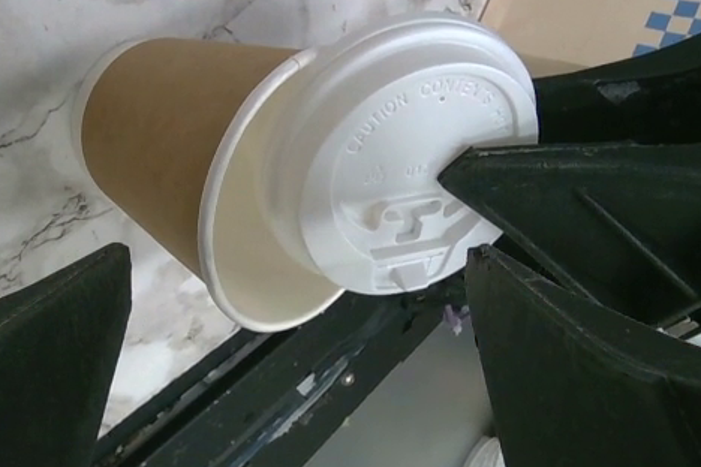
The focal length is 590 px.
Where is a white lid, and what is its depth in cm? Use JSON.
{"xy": [417, 89], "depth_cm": 15.0}
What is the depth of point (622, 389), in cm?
7.2
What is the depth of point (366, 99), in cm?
14.6
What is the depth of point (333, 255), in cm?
16.5
